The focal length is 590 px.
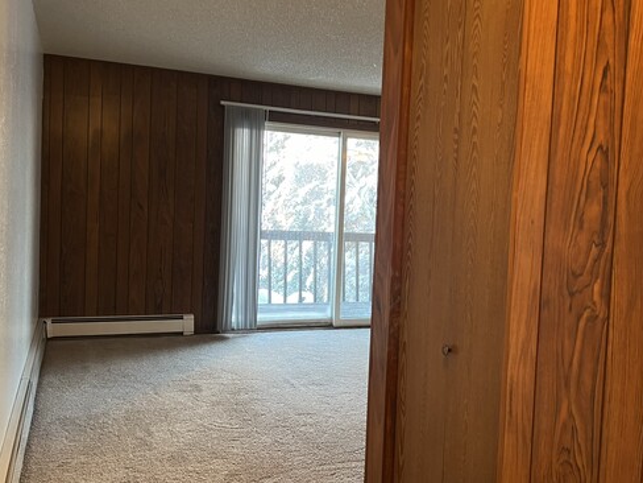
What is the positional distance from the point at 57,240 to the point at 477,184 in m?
4.29

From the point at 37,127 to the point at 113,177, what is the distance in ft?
2.86

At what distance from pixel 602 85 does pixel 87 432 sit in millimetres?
2786

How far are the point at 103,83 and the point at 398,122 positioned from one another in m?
3.96

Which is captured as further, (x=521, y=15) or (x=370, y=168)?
(x=370, y=168)

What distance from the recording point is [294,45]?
13.4 ft

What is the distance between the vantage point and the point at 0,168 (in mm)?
2115

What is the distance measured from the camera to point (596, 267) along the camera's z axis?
88cm

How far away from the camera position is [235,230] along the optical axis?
514 cm

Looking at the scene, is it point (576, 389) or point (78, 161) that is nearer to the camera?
point (576, 389)

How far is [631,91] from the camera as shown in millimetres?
822

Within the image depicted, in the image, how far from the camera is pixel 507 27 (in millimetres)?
1113

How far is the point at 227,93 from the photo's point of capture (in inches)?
202

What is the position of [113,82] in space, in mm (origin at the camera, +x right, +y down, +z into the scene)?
(-1677, -1285, 4806)

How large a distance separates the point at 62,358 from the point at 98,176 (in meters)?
1.50

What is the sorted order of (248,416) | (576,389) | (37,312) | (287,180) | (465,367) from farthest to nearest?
(287,180) > (37,312) > (248,416) > (465,367) > (576,389)

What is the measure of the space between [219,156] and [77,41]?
1419mm

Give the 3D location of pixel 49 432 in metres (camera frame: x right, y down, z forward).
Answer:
(-1.30, 0.91, 2.85)

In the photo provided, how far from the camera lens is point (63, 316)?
4.77 metres

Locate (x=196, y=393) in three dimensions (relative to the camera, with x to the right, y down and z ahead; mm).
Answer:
(-737, 904, 3508)

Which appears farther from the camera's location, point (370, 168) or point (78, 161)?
point (370, 168)

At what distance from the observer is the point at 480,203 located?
119 centimetres

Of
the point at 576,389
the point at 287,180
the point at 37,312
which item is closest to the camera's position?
the point at 576,389
